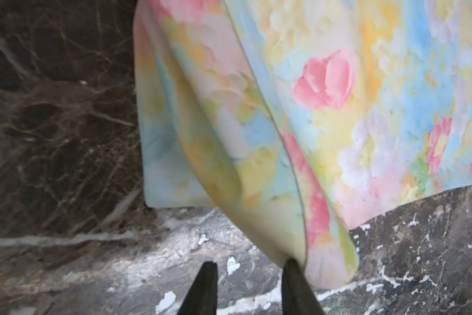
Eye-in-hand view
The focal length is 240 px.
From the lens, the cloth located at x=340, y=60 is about thirteen centimetres away.
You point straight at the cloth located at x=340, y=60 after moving five centimetres right and seven centimetres up.
